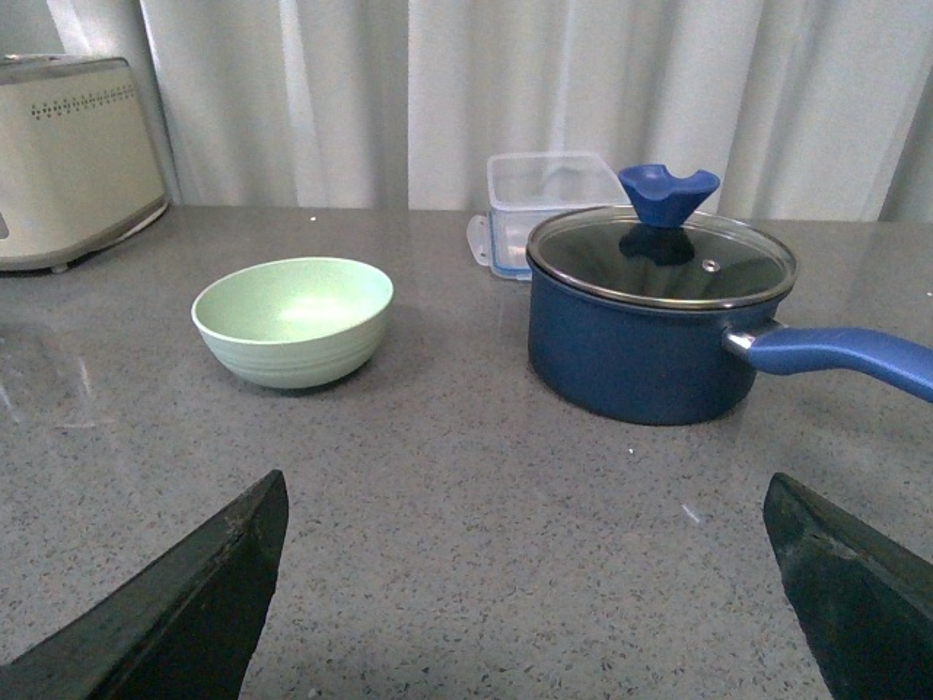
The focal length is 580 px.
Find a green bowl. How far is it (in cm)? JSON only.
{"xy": [289, 324], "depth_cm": 44.5}
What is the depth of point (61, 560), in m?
0.27
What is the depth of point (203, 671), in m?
0.07
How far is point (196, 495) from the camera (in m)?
0.31
